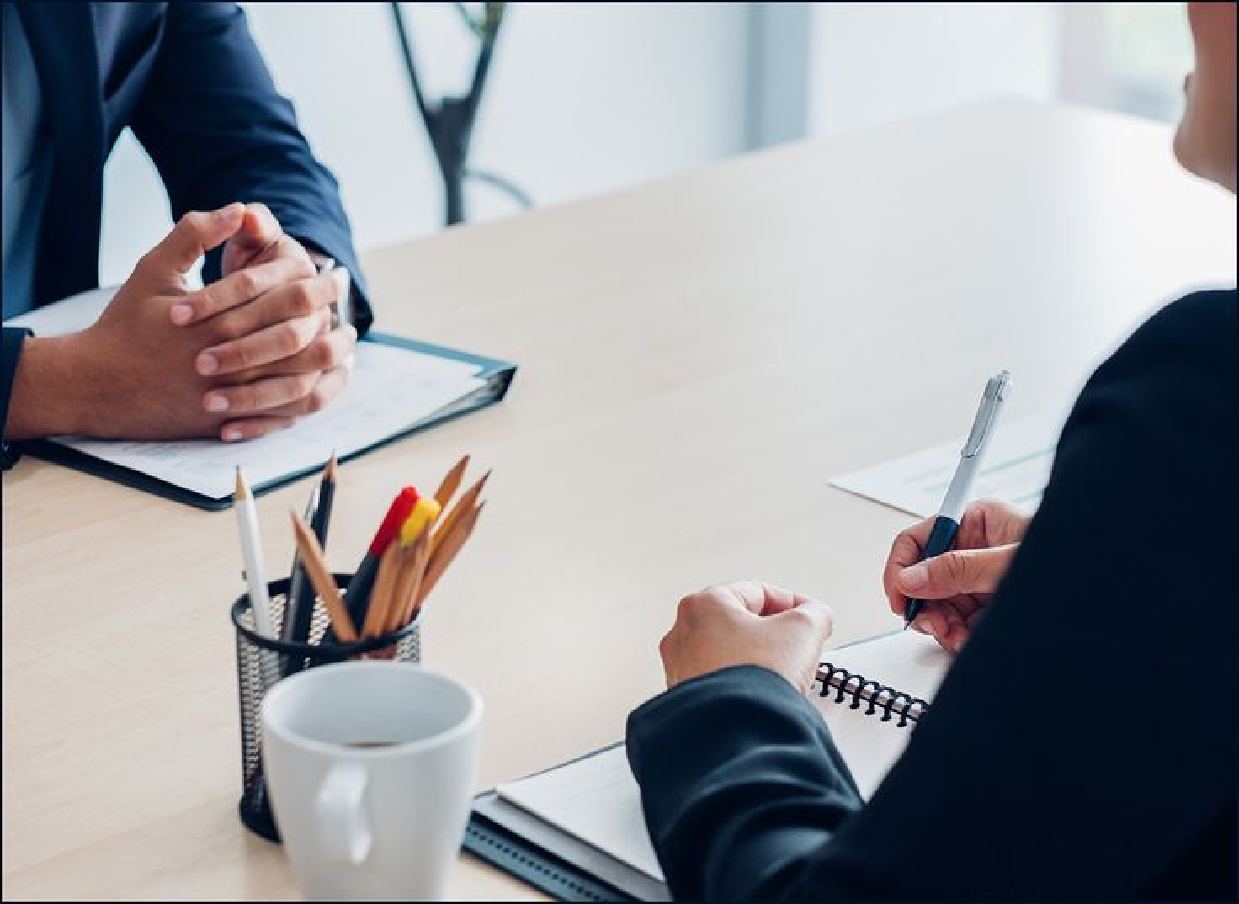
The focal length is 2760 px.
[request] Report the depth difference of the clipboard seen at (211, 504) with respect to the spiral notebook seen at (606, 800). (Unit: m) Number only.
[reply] 0.31
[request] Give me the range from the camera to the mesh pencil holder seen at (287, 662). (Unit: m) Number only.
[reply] 1.15
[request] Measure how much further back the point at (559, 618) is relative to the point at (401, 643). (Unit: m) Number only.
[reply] 0.24
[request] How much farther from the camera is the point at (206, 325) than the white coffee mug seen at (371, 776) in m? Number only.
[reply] 0.57
